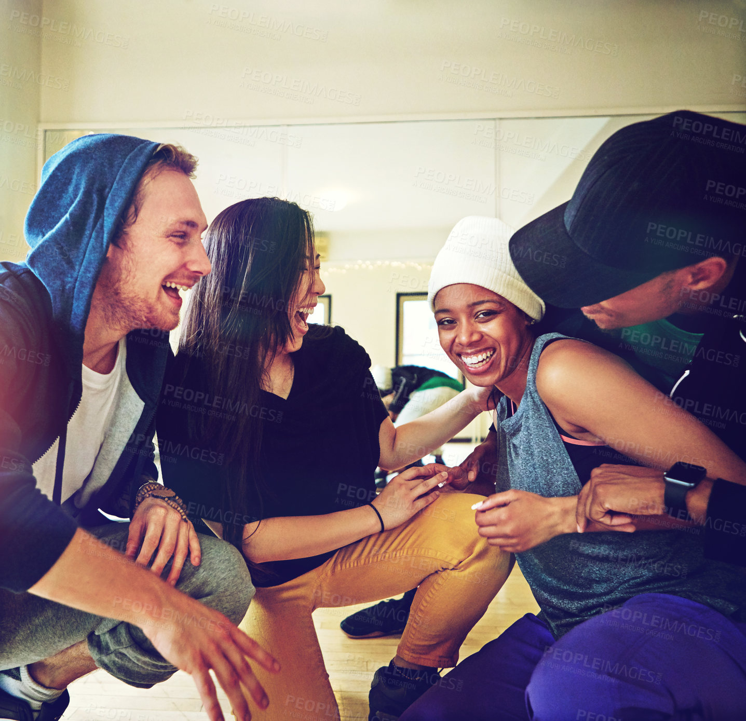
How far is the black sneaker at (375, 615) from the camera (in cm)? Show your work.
Edge pixels: (340, 626), (413, 597)
Real size across the line of sight ≈ 20.2 cm
Apparent size = √((413 - 340)² + (626 - 597)²) = 79 px
Focal length ≈ 540 px
Distance = focal length × real size / apparent size = 540 × 20.2 / 79 = 138.1 cm
